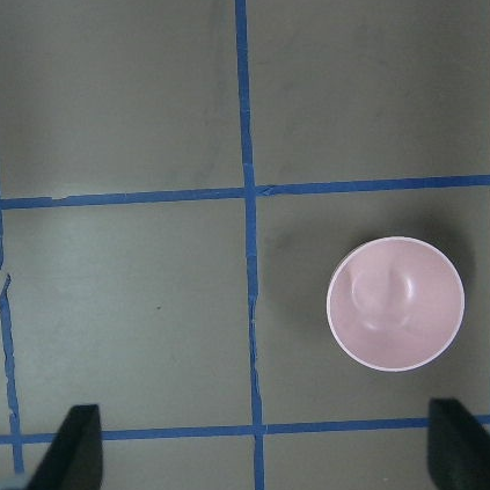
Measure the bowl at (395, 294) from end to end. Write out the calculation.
True span ~ 11.9 cm
Opposite edges: (327, 304), (463, 304)
Span in pixels = 463 - 327 = 136 px
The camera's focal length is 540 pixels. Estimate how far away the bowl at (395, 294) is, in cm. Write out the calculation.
Depth = focal length * true span / span in pixels = 540 * 11.9 / 136 = 47.2 cm
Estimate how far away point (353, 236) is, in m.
0.524
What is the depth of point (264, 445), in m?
0.550
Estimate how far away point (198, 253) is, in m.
0.524
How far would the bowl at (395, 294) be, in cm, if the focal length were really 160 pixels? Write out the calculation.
Depth = focal length * true span / span in pixels = 160 * 11.9 / 136 = 14.0 cm
